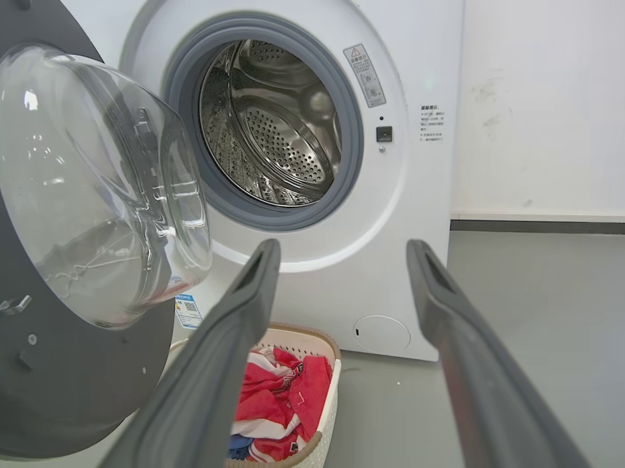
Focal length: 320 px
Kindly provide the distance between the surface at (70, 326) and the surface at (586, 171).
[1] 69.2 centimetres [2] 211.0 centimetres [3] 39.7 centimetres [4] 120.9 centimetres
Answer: 4
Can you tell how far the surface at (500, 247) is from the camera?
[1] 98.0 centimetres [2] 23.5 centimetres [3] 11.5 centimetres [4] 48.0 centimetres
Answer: 1
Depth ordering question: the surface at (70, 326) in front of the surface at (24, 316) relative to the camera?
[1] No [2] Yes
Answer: 1
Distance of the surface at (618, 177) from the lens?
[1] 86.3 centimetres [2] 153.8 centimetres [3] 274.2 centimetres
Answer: 1
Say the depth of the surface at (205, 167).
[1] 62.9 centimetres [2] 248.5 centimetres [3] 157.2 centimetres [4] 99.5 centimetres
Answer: 1
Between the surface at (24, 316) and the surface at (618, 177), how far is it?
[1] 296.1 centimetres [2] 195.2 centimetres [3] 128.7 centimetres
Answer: 3
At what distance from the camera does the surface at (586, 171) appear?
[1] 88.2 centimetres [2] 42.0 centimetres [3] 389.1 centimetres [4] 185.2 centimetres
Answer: 1
